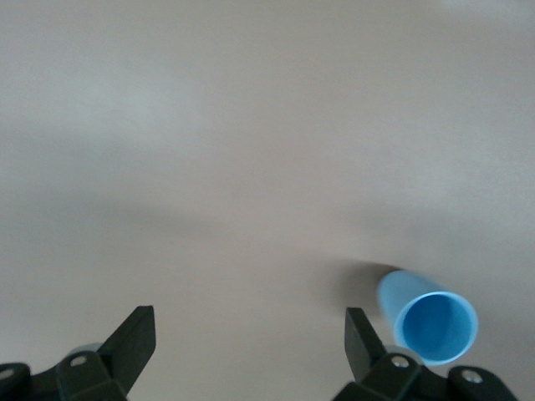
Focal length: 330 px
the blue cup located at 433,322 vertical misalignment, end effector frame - Down: 0.09 metres
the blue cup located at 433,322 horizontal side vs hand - Right
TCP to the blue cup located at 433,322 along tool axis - 0.19 metres
